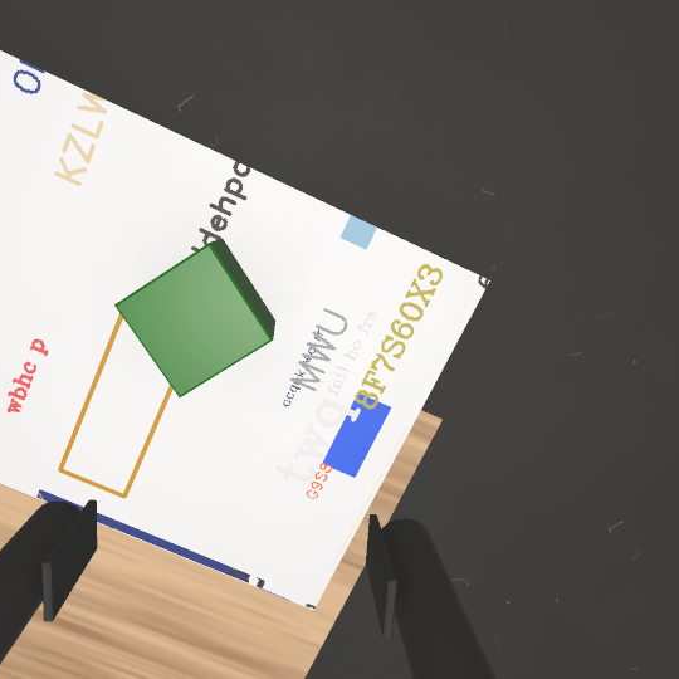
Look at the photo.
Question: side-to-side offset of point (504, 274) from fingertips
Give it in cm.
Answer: Right 8.9 centimetres.

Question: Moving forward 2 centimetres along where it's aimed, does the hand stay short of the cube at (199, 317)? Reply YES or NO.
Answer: YES.

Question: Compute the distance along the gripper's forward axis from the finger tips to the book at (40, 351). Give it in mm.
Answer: Approx. 63 millimetres.

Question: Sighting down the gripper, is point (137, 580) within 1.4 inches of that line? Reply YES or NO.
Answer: NO.

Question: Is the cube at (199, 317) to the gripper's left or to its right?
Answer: Left.

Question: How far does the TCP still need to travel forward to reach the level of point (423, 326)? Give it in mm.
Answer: Approx. 63 millimetres.

